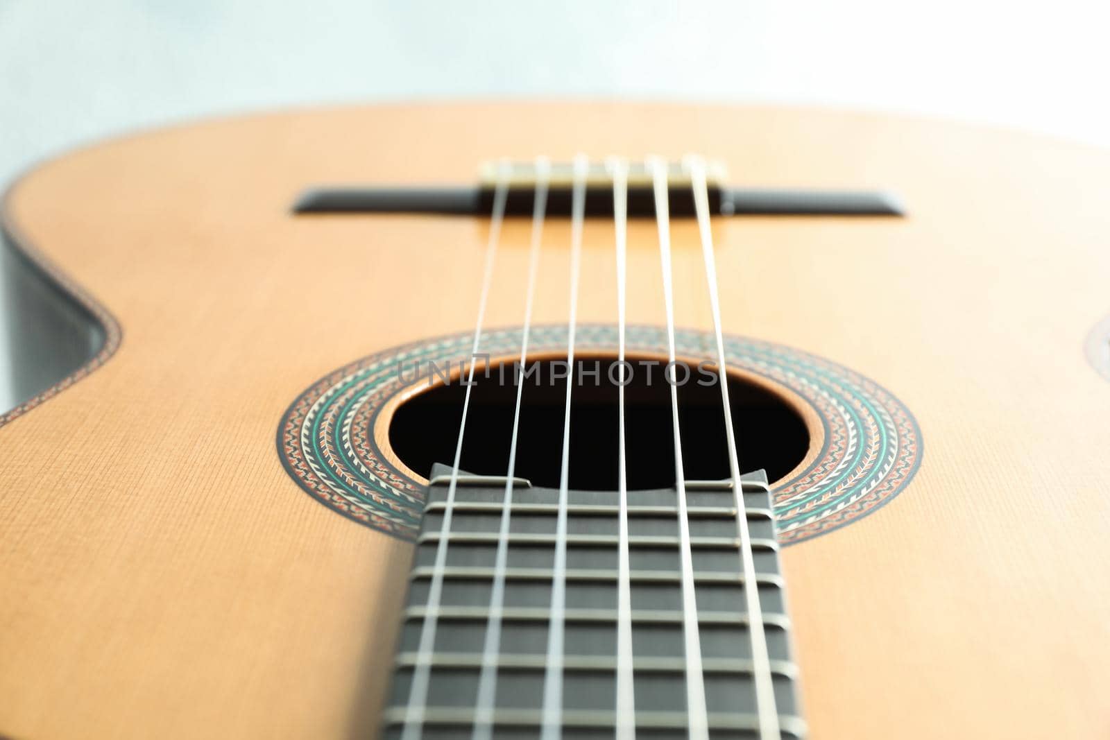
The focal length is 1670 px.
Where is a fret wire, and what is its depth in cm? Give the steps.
Location: (597, 662)
Edge pixels: (397, 659), (797, 669)
Span in the image = √((797 − 397)² + (669 − 659)²) = 400 px
Actual span ≈ 6.7 cm
Distance from the camera = focal length × actual span / span in the image = 1670 × 6.7 / 400 = 28.0 cm
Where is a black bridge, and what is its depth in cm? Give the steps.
Location: (595, 202)
Edge pixels: (297, 198), (902, 207)
Span in the image = √((902 − 297)² + (207 − 198)²) = 605 px
Actual span ≈ 17.2 cm
Distance from the camera = focal length × actual span / span in the image = 1670 × 17.2 / 605 = 47.5 cm
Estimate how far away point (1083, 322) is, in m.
0.404
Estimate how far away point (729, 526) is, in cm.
31.3
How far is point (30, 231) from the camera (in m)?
0.462
